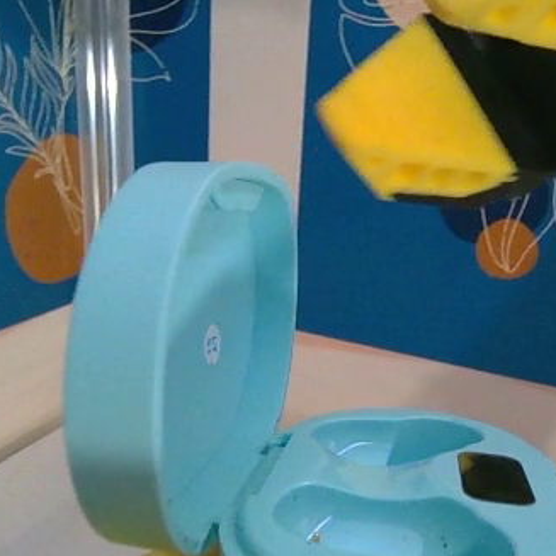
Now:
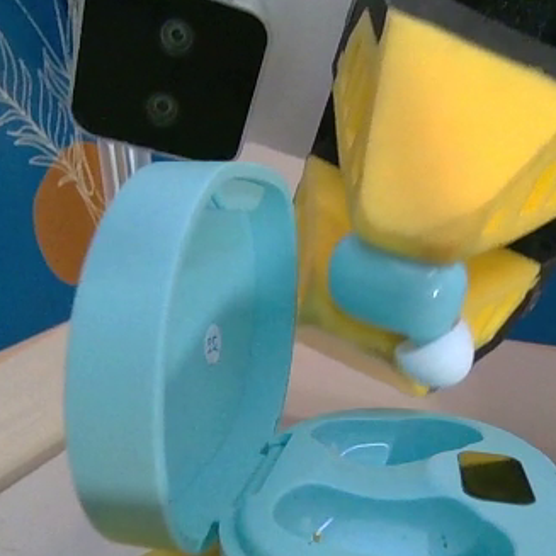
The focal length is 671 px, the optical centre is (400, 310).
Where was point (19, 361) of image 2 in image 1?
out of view
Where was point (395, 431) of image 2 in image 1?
moved
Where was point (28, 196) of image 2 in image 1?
[1, 186]
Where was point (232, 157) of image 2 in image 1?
hidden
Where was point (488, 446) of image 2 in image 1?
on the gripper
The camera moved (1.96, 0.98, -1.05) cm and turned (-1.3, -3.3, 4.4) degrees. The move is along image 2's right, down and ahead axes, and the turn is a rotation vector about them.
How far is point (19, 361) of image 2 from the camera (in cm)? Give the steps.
Match in image 1: out of view, so can't triangulate
Depth ≈ 69.0 cm
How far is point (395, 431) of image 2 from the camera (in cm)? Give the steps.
Match in image 1: it moved, so can't triangulate
Depth ≈ 9.6 cm
